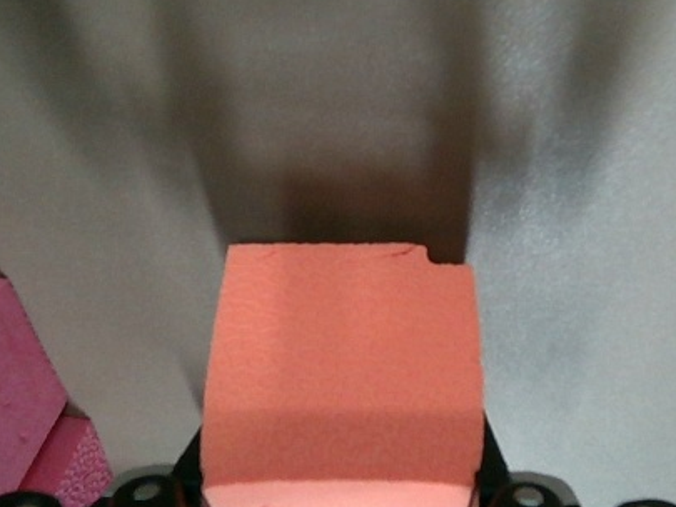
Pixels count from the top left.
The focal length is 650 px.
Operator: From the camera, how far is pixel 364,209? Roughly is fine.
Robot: 16 cm
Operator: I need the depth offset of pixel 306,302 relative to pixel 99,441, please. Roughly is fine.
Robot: -11 cm
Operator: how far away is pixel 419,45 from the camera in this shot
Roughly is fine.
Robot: 13 cm
